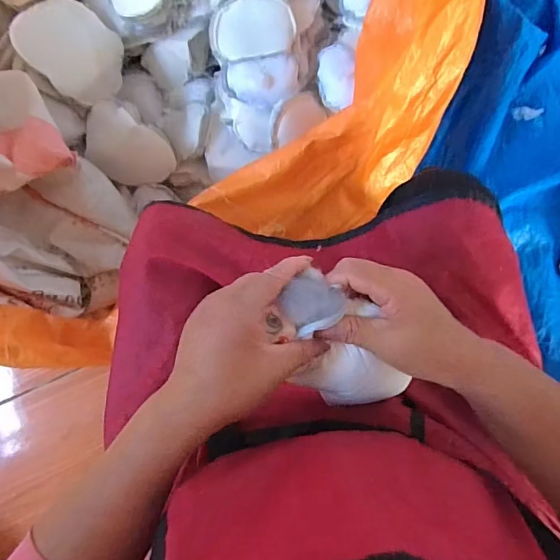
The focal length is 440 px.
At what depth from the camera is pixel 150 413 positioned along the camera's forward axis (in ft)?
1.032

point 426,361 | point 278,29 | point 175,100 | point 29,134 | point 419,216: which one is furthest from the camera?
point 175,100

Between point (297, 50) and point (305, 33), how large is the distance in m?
0.057

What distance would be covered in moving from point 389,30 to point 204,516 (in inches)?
24.56

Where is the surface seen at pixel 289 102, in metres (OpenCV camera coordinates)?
(0.014, -0.280, 0.683)

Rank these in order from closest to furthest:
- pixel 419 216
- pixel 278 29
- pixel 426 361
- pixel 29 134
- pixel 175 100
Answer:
pixel 426 361 → pixel 419 216 → pixel 29 134 → pixel 278 29 → pixel 175 100

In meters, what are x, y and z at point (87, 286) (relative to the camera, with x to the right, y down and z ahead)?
(-0.337, 0.012, 0.751)

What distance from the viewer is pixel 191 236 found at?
494 millimetres

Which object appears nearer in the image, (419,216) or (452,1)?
(419,216)

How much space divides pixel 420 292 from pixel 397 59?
0.418m

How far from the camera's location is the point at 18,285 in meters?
0.663

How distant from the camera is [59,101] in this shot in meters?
0.723

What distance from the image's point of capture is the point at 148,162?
80.1 cm

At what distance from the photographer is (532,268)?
86.2 centimetres

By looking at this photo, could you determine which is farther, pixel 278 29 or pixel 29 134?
pixel 278 29

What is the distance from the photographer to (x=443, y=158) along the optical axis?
35.71 inches

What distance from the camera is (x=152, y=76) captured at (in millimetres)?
809

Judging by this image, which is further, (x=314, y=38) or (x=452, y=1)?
(x=314, y=38)

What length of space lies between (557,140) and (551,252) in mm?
232

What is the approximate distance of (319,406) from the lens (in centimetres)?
42.0

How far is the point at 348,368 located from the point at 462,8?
59.5 cm

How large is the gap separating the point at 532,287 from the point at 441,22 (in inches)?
20.24

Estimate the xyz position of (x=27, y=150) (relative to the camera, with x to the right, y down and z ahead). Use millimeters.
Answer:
(-367, -189, 618)
